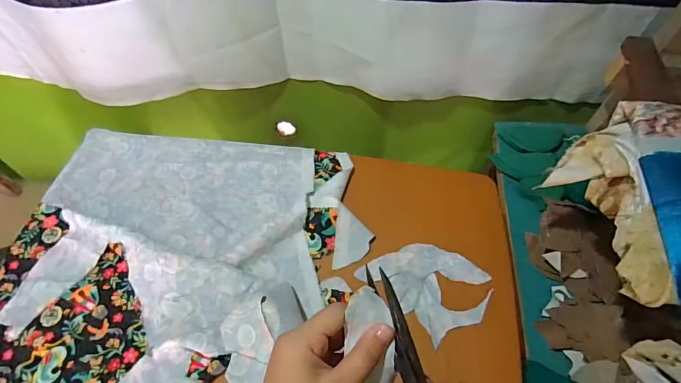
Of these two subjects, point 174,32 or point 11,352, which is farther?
point 174,32

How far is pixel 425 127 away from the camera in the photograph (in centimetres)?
101.9

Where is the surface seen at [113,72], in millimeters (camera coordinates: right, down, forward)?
(-460, -240, 802)

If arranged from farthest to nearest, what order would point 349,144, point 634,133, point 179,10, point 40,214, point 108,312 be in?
point 349,144, point 179,10, point 40,214, point 108,312, point 634,133

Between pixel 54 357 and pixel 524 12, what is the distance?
35.21 inches

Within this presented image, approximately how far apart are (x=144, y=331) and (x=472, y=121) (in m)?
0.822

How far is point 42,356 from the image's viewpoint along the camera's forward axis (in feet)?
1.699

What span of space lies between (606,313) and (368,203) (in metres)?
0.453

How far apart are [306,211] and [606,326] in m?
0.502

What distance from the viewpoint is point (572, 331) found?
0.628 m

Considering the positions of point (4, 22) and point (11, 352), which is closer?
point (11, 352)

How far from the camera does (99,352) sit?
523 mm

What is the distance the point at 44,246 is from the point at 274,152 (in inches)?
14.91

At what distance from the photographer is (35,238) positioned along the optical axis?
0.605m

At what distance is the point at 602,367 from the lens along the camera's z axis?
590mm

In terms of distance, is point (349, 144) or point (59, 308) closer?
point (59, 308)

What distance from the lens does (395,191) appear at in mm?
798

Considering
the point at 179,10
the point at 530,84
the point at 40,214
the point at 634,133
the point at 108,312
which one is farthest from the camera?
the point at 530,84

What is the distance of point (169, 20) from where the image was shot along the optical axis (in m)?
0.734

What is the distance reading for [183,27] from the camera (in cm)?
75.6

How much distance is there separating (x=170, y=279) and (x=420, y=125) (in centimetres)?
70.5

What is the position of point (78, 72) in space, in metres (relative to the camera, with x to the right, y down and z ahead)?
(-0.527, -0.239, 0.798)

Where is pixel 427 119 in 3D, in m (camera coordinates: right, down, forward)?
(0.222, -0.183, 1.006)
